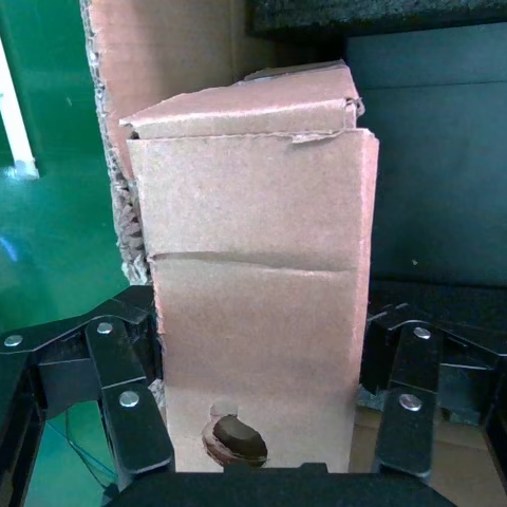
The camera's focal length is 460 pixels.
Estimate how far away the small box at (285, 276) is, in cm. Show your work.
Real size ≈ 6.2 cm
Edges: (154, 295), (369, 265)
Apparent size = sqrt((369 - 154)^2 + (295 - 265)^2) = 217 px
Distance from the camera = focal length * real size / apparent size = 460 * 6.2 / 217 = 13.1 cm
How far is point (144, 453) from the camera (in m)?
0.08
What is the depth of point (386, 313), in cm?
13.8
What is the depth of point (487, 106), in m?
0.34
